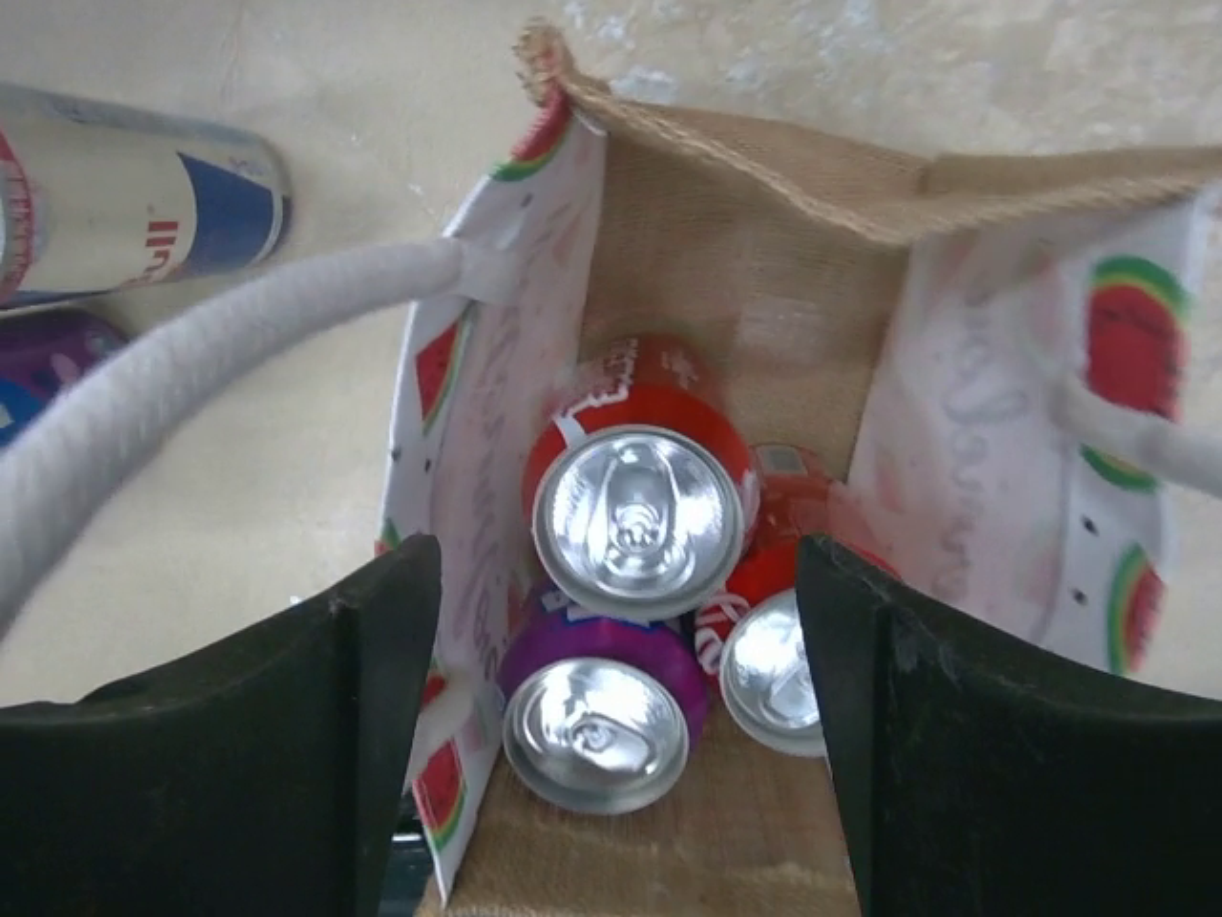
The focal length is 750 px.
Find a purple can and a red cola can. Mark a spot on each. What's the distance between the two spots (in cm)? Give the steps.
Purple can: at (608, 696), depth ~ 21.2 cm
Red cola can: at (638, 482), depth ~ 19.0 cm
Offset in the image plane ~ 6.1 cm
Depth offset = 21.2 - 19.0 = 2.2 cm
Distance = sqrt(offset in the image plane**2 + depth offset**2) = sqrt(6.1**2 + 2.2**2) = 6.5 cm
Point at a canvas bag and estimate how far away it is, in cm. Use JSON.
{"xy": [757, 237], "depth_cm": 27.6}
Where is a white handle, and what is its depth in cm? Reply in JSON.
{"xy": [96, 438], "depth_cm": 7.3}
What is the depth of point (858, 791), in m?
0.11
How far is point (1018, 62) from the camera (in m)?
0.26
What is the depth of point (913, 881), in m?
0.09
